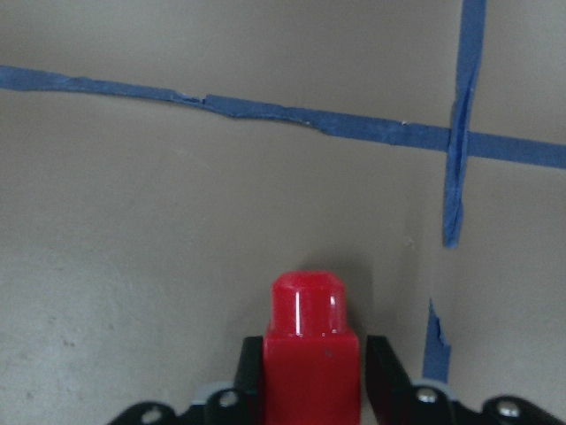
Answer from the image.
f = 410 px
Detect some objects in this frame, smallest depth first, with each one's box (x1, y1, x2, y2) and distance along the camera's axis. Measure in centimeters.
1. blue tape strip: [423, 300, 451, 383], 16.3 cm
2. blue tape strip: [0, 66, 566, 169], 16.9 cm
3. blue tape strip: [443, 0, 486, 248], 17.0 cm

